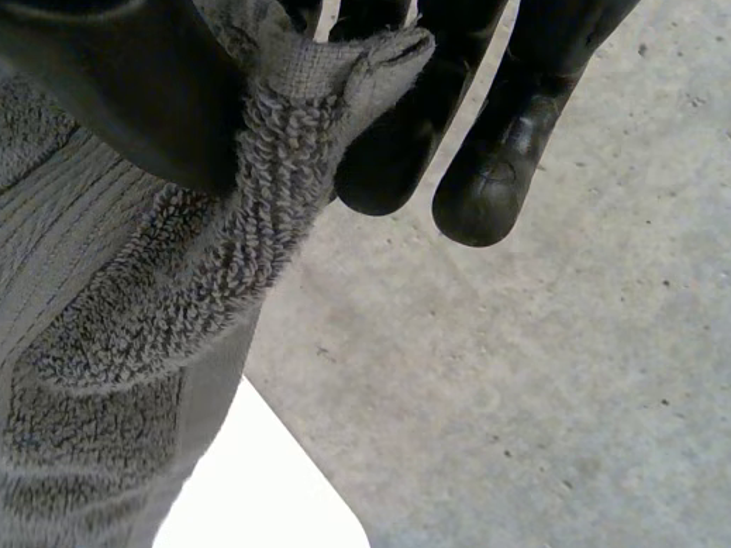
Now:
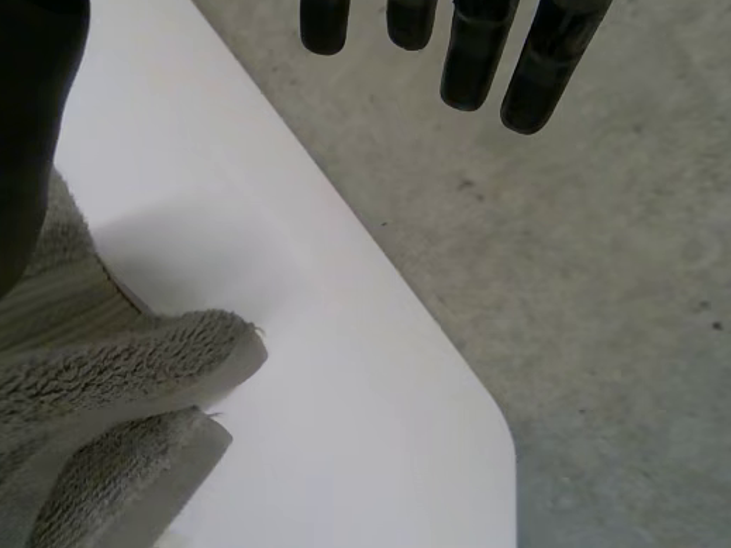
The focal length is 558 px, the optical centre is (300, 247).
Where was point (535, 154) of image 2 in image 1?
[368, 328]
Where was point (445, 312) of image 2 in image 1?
[316, 448]
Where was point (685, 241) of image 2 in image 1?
[475, 391]
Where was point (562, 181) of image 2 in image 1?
[388, 348]
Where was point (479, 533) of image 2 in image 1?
out of view
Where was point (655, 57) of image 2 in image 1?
[436, 265]
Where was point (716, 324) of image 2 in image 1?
[506, 452]
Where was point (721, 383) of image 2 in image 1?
[518, 499]
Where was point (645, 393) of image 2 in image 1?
[468, 510]
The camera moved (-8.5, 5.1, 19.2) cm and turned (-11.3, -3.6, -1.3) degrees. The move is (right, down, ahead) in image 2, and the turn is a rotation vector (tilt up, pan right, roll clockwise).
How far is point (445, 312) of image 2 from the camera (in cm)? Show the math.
Same point in image 1: (316, 448)
Lens distortion: small
Without the rotation = (316, 448) rotated by (11.3, 3.6, 1.3) degrees = (347, 332)
Disparity in x = 347 - 445 = -98 px
Pixels from centre = 347 - 300 = 47 px
Depth = (focal length * move right - pixels from centre * move ahead) / disparity = (558 * (-8.5) - 47 * 19.2) / (-98) = (-4743 - 902.4) / (-98) = -5645.4 / (-98) = 57.6 cm
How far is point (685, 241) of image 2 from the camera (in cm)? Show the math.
Same point in image 1: (475, 391)
Lens distortion: small
Without the rotation = (475, 391) rotated by (11.3, 3.6, 1.3) degrees = (506, 284)
Disparity in x = 506 - 685 = -179 px
Pixels from centre = 506 - 300 = 206 px
Depth = (focal length * move right - pixels from centre * move ahead) / disparity = (558 * (-8.5) - 206 * 19.2) / (-179) = (-4743 - 3955.2) / (-179) = -8698.2 / (-179) = 48.6 cm
